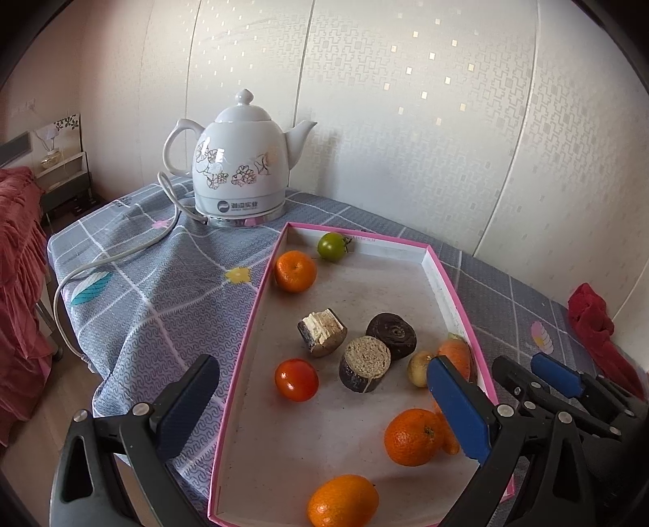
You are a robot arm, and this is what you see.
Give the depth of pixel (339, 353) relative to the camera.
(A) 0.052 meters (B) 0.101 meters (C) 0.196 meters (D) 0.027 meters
C
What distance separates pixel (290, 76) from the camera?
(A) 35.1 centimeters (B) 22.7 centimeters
A
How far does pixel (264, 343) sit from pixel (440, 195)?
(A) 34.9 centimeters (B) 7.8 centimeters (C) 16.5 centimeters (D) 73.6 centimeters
A
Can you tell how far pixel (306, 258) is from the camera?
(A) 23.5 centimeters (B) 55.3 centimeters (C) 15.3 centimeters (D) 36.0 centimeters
A
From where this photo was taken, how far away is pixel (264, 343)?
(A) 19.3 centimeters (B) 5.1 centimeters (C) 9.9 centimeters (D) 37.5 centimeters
A
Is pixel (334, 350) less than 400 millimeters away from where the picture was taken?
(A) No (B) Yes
B
